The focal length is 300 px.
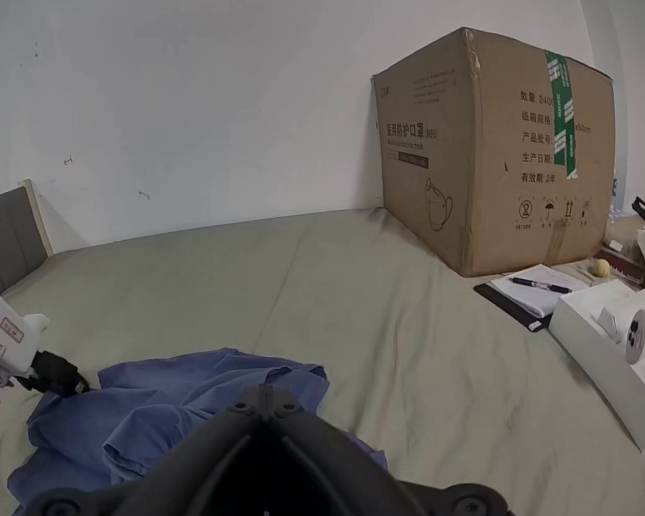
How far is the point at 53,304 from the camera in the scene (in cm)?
54.9

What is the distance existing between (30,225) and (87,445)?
122.5cm

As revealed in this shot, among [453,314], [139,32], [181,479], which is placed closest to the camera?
[181,479]

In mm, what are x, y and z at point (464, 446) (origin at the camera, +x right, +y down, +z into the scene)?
(163, 197, 259)

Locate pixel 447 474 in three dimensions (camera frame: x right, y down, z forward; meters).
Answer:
(0.137, 0.211, 0.233)

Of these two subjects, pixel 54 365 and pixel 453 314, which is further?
pixel 453 314

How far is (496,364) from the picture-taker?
364mm

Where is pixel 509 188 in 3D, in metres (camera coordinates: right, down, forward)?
(0.389, -0.138, 0.532)

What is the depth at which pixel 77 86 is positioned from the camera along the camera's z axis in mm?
767

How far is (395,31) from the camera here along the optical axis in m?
0.90

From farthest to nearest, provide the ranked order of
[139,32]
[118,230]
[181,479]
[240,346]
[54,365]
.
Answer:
[118,230] > [139,32] > [240,346] > [54,365] > [181,479]

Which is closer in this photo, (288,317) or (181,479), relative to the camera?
(181,479)

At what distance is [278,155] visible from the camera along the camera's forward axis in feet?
3.39

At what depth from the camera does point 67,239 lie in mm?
997

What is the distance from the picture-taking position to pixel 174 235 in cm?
98.8

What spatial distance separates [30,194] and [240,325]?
1.27m

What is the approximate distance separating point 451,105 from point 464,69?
3.69 inches

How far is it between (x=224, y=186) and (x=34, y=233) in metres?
0.91

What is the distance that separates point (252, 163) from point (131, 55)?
0.65m

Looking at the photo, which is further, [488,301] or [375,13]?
[375,13]

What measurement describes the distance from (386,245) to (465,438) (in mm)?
552

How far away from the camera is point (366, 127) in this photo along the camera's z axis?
1038 millimetres

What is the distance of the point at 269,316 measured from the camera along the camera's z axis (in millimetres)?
500
